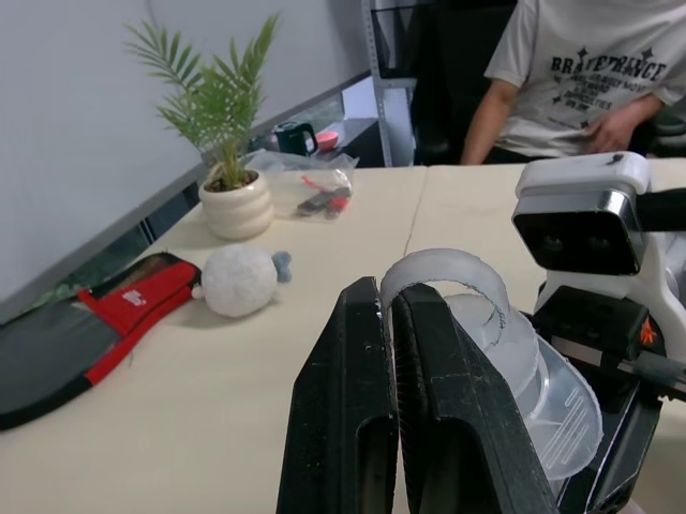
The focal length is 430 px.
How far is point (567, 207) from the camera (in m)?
0.150
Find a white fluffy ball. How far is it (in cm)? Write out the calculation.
Pixel: (238, 282)
Opposite edges: (202, 280), (277, 280)
Size in the image = 277 - 202 = 75 px
Physical size ≈ 7.5 cm
Depth = focal length · physical size / size in the image = 430 · 7.5 / 75 = 43.0 cm
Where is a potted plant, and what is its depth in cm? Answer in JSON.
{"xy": [229, 170], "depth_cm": 57.3}
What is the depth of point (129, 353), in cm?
42.1
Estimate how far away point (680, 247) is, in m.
0.181
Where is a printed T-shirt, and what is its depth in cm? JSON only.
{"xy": [580, 76], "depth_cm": 99.1}
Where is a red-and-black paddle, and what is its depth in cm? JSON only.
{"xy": [86, 343], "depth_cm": 42.3}
